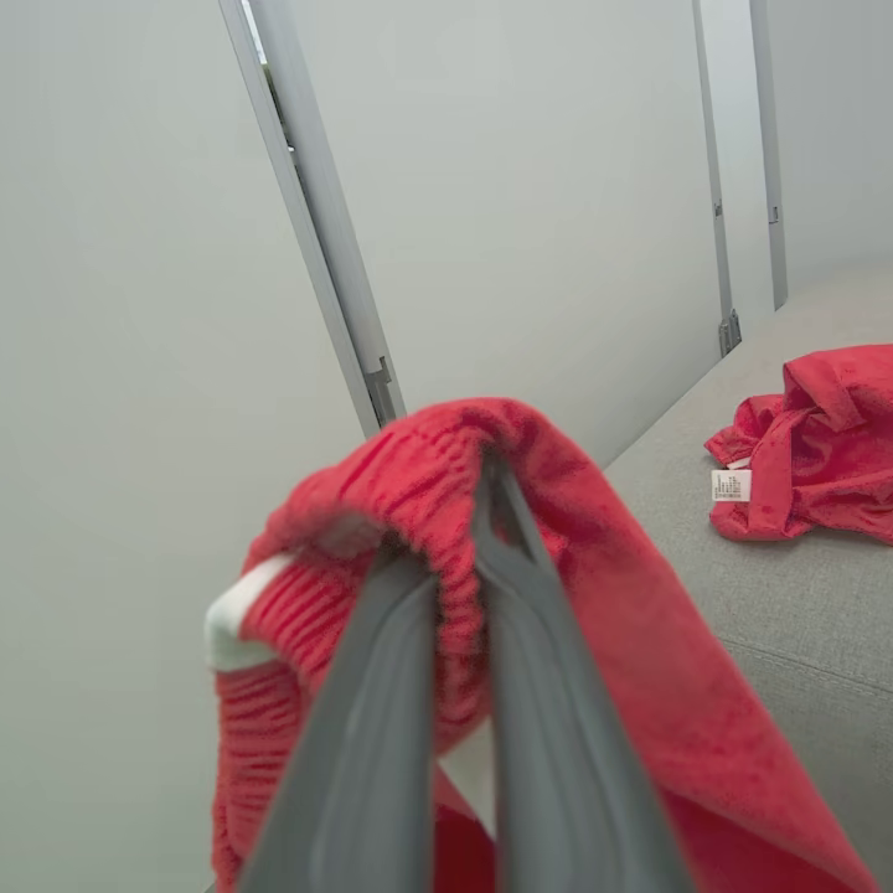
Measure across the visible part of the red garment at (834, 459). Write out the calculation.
Physical size ≈ 13.3 cm
Edge pixels: (832, 527), (839, 349)
Apparent size = sqrt((839 - 832)^2 + (527 - 349)^2) = 178 px
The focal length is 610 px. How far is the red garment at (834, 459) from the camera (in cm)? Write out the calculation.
Depth = focal length * physical size / apparent size = 610 * 13.3 / 178 = 45.6 cm
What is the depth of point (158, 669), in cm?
57.6
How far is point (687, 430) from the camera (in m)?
0.689
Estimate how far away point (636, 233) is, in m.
1.196
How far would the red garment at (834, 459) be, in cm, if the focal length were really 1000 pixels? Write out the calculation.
Depth = focal length * physical size / apparent size = 1000 * 13.3 / 178 = 74.7 cm
